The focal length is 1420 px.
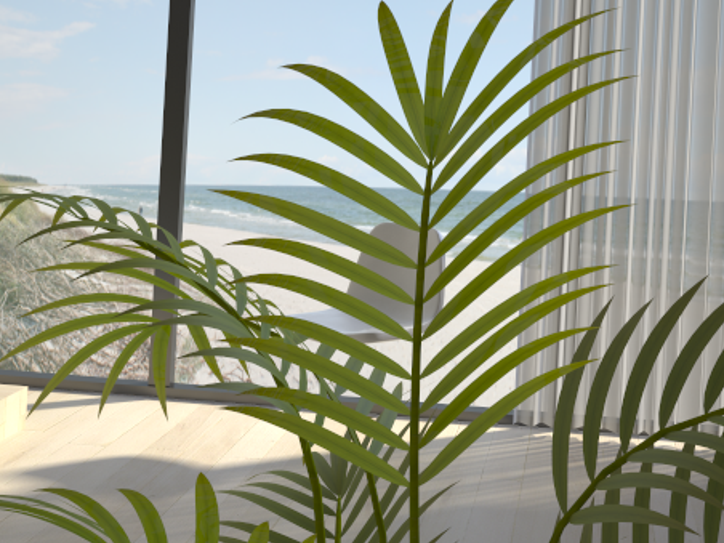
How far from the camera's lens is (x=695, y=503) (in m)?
4.01

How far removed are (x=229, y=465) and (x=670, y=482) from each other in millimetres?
3331

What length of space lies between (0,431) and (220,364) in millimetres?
11014

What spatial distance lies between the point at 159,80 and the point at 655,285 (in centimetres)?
1089

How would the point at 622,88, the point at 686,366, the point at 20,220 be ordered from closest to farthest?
the point at 686,366, the point at 622,88, the point at 20,220

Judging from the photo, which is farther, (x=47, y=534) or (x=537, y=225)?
(x=537, y=225)

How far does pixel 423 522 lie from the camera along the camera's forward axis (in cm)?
373

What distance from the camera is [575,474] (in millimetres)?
4254

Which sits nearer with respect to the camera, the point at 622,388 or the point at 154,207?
the point at 622,388

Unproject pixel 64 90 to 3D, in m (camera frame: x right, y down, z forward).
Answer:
(-3.05, -1.86, 14.60)

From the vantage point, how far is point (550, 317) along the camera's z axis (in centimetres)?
470

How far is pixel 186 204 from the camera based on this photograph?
49.5 ft

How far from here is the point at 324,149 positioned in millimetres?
15119

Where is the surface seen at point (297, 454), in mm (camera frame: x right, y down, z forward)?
(-190, 534, 4354)

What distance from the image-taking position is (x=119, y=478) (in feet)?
13.2

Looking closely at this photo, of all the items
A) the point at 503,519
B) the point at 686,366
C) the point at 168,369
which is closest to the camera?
the point at 686,366

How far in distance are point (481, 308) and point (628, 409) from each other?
1418 cm

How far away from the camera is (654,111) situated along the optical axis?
4.53m

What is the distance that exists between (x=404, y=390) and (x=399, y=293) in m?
14.5

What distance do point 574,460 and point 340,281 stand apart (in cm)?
1093

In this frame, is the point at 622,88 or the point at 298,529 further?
the point at 622,88

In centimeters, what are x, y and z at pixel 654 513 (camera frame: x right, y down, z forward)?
(19, 15, 94)

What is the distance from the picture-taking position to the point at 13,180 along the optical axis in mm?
14558
